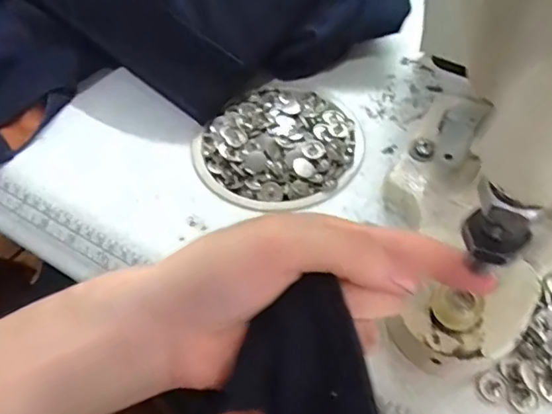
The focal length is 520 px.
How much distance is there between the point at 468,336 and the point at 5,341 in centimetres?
21.3

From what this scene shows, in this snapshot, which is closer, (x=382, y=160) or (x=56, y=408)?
(x=56, y=408)

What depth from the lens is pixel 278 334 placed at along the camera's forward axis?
0.211 meters

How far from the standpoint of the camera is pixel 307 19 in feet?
1.255

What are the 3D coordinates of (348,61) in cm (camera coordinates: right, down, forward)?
(5.9, -11.9, 42.2)

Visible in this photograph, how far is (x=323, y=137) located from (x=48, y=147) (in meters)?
0.198

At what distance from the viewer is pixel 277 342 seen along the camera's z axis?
0.210 m

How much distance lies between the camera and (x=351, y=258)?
19.9 centimetres

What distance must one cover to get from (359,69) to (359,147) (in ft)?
0.285

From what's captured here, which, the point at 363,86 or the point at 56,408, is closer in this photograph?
the point at 56,408

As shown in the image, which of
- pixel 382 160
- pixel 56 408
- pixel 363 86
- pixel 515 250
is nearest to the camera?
pixel 515 250

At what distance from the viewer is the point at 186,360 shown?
0.213 m

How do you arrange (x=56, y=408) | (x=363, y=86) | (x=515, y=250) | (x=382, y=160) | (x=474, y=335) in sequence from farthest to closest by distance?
1. (x=363, y=86)
2. (x=382, y=160)
3. (x=474, y=335)
4. (x=56, y=408)
5. (x=515, y=250)

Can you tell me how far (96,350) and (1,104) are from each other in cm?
24.6

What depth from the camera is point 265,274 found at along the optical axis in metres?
0.201

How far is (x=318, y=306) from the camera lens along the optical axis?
0.683ft

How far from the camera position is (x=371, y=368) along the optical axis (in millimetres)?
274

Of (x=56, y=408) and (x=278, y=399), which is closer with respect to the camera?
(x=278, y=399)

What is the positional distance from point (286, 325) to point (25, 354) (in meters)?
0.113

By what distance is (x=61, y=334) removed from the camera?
0.218 meters

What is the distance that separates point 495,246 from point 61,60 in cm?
34.4

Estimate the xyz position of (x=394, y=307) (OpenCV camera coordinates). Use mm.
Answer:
(48, 40, 208)

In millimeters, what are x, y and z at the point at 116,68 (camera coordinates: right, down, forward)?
(-131, -113, 424)
